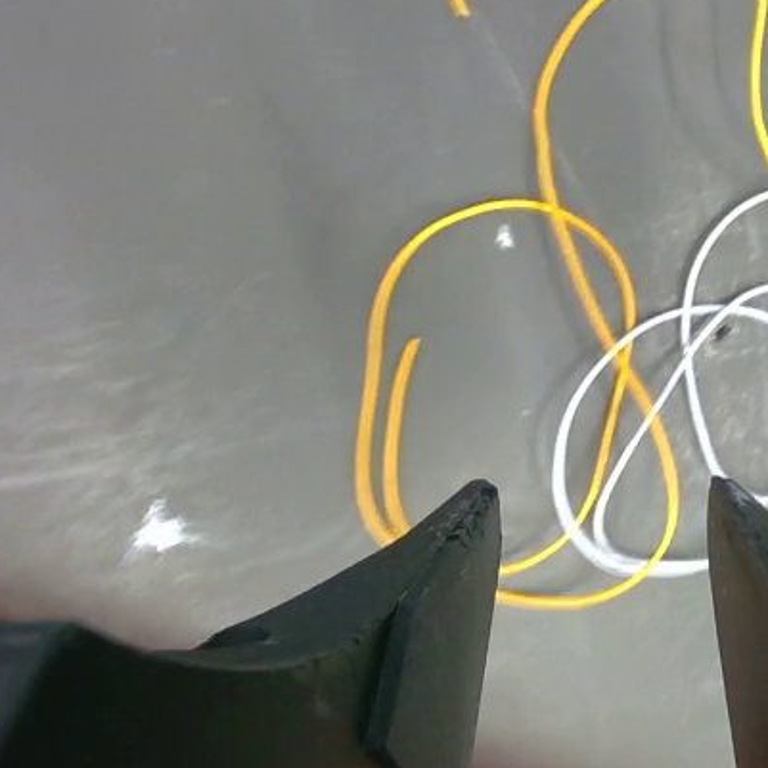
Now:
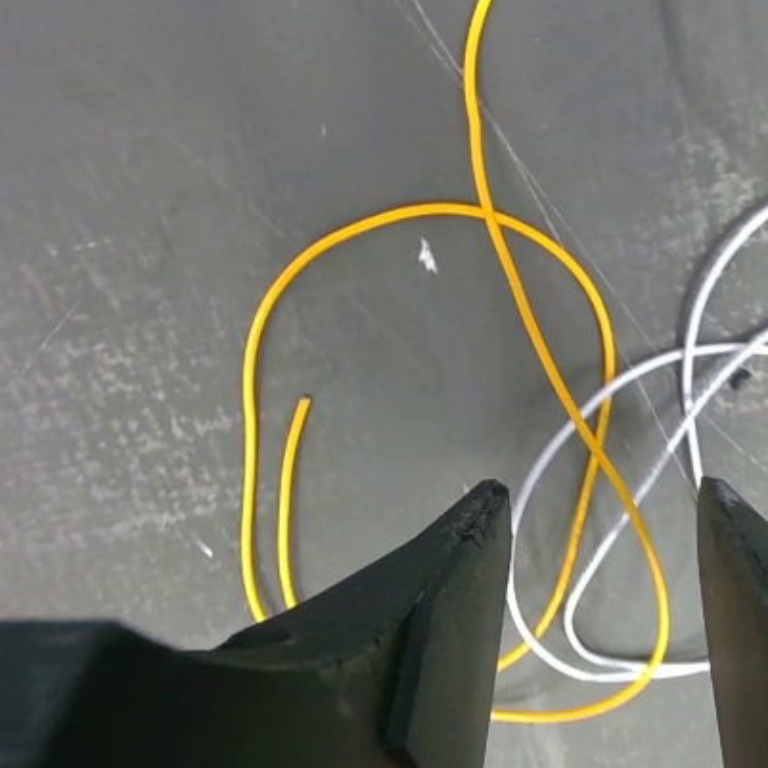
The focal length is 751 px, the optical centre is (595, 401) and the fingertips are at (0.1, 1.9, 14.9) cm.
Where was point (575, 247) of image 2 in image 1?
[607, 232]
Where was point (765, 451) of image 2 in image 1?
[742, 389]
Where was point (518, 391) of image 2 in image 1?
[565, 338]
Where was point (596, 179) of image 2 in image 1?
[622, 185]
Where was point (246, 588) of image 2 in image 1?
[357, 491]
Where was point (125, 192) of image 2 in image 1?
[303, 189]
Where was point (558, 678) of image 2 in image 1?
[588, 569]
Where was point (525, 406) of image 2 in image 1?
[571, 348]
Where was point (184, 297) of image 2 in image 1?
[336, 264]
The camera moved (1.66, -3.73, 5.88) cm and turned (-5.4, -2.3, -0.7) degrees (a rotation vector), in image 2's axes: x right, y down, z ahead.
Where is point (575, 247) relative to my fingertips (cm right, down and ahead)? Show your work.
Match in image 1: (607, 232)
Lens distortion: small
Without the rotation = (607, 232) rotated by (5.4, 2.3, 0.7) degrees = (640, 156)
Shift in y = 156 - 247 = -91 px
Pixels from centre = 156 - 401 = -245 px
Depth = (focal length * move down - pixels from centre * move ahead) / shift = (751 * (-3.73) - (-245) * 5.88) / (-91) = (-2801.23 - (-1440.6)) / (-91) = -1360.63 / (-91) = 15.0 cm
Right of the camera = (x - centre x) * depth / focal length = (575 - 595) * 15.0 / 751 = -0.4 cm
Down from the camera = (y - centre y) * depth / focal length = (247 - 401) * 15.0 / 751 = -3.1 cm
Offset = (right, down, depth) - fingertips = (-0.4, -3.1, 15.0) - (0.1, 1.9, 14.9) = (-0.5, -5.0, 0.1) cm
Between the fingers? no
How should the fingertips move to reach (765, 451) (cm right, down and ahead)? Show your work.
Match in image 1: (742, 389)
Lens distortion: small
Without the rotation = (742, 389) rotated by (5.4, 2.3, 0.7) degrees = (775, 319)
Shift in y = 319 - 451 = -132 px
Pixels from centre = 319 - 401 = -82 px
Depth = (focal length * move down - pixels from centre * move ahead) / shift = (751 * (-3.73) - (-82) * 5.88) / (-132) = (-2801.23 - (-482.16)) / (-132) = -2319.07 / (-132) = 17.6 cm
Right of the camera = (x - centre x) * depth / focal length = (765 - 595) * 17.6 / 751 = 4.0 cm
Down from the camera = (y - centre y) * depth / focal length = (451 - 401) * 17.6 / 751 = 1.2 cm
Offset = (right, down, depth) - fingertips = (4.0, 1.2, 17.6) - (0.1, 1.9, 14.9) = (3.9, -0.7, 2.7) cm
Between the fingers? no
